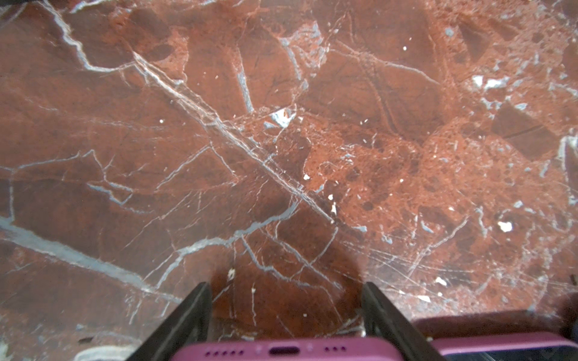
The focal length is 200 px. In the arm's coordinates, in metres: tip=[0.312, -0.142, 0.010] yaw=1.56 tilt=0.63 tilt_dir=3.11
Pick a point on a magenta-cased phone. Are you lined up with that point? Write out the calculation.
Magenta-cased phone: at (287, 348)
Going straight down, the gripper lands at: (288, 293)
Error right in the image ≈ -0.001 m
Error up in the image ≈ 0.000 m
Image right, in the arm's axes = (cos(yaw), sin(yaw)) = (cos(1.56), sin(1.56)) = (0.011, 1.000)
Image up, in the arm's axes = (-sin(yaw), cos(yaw)) = (-1.000, 0.011)
Move = error right × image right + error up × image up = -0.001 × (0.011, 1.000) + 0.000 × (-1.000, 0.011) = (0.000, -0.001) m
Goal = tip + move = (0.312, -0.142) + (0.000, -0.001) = (0.312, -0.143) m
Length of the move = √(0.000² + (-0.001)²) = 0.001 m
Lined up (within 0.02 m)? 0.001 < 0.02, so yes
